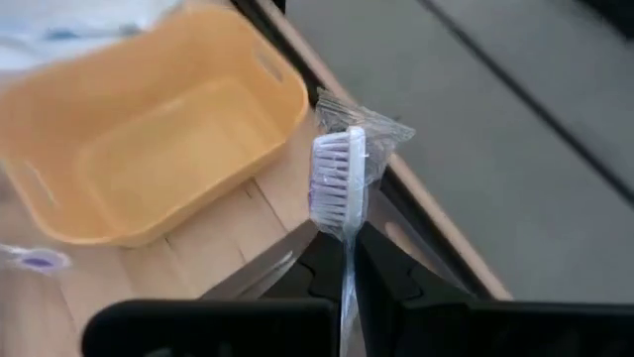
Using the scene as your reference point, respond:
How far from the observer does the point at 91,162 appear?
0.955 ft

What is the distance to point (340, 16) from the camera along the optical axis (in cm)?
169.8

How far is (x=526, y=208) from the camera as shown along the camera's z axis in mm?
1335

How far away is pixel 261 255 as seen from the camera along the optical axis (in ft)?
0.921

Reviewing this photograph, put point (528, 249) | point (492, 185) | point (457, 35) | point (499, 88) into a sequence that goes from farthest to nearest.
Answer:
1. point (457, 35)
2. point (499, 88)
3. point (492, 185)
4. point (528, 249)

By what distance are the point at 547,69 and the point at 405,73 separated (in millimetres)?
818

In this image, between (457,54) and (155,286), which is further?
(457,54)

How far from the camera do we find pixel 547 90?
1648 mm

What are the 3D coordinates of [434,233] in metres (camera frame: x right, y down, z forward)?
(0.107, 0.049, 0.293)

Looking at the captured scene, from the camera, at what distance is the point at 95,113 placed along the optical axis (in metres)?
0.281

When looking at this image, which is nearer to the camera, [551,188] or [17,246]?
[17,246]

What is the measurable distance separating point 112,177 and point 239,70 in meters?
0.159

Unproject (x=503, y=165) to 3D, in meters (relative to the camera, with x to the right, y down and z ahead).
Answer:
(0.825, -0.065, 1.414)

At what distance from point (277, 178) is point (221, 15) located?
15.5cm

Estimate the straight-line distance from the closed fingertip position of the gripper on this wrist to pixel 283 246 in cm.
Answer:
18.6

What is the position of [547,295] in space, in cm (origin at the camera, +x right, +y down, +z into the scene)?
(85.9, 43.0, 118.9)

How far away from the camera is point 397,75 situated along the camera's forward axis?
1.563 metres

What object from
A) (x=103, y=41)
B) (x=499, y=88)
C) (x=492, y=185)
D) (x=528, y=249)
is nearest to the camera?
(x=103, y=41)

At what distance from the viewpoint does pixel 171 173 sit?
298mm

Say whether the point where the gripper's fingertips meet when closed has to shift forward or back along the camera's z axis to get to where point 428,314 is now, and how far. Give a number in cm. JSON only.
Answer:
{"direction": "back", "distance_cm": 6.1}

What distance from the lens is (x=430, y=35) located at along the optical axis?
1720 mm

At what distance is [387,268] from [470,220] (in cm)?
135.7

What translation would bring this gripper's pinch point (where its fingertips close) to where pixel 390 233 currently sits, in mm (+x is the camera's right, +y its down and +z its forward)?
(58, 32, 193)

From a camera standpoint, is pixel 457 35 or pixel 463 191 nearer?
pixel 463 191

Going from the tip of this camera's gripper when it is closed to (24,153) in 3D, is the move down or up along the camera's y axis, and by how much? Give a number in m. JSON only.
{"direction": "up", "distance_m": 0.037}

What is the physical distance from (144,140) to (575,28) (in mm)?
2473

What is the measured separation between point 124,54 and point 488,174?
4.737ft
